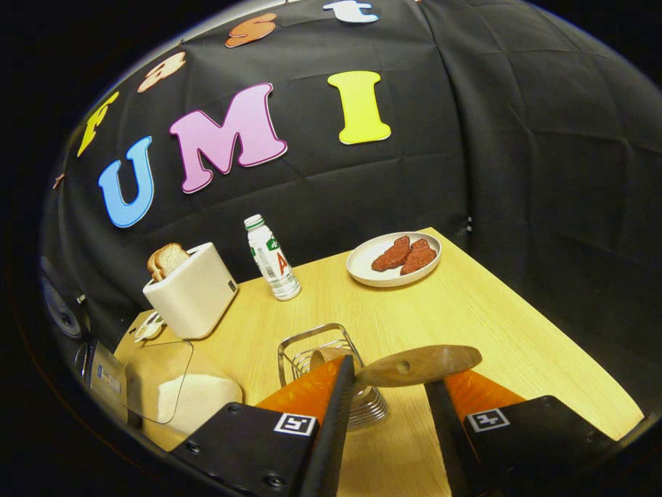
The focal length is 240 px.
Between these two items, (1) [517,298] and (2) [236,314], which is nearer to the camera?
(1) [517,298]

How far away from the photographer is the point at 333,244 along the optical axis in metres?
0.76

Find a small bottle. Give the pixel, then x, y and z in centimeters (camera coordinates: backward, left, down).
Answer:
[272, 259], at (-46.9, 12.0, 2.3)

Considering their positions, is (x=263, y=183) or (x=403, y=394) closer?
(x=403, y=394)

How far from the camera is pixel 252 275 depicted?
29.71 inches

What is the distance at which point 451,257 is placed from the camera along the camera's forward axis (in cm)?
45.2

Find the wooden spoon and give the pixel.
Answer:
[419,365]

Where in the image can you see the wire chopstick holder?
[370, 411]

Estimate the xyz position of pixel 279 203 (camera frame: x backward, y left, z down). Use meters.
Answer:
(-0.687, 0.159, -0.153)

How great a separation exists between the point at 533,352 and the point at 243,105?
918 mm

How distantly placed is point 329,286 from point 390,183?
434 millimetres

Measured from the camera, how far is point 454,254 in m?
0.46

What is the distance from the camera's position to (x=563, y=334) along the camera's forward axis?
16.9 centimetres

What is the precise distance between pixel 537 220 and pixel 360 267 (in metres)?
0.58

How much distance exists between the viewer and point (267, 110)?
0.58m

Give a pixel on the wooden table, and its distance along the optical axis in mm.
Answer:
(485, 330), 248 mm

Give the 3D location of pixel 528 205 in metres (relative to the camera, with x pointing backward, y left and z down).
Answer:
(-0.523, -0.598, -0.164)

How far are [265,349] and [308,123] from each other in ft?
2.17

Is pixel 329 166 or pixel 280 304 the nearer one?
pixel 280 304

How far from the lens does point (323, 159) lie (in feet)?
2.16

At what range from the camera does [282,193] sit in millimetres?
679
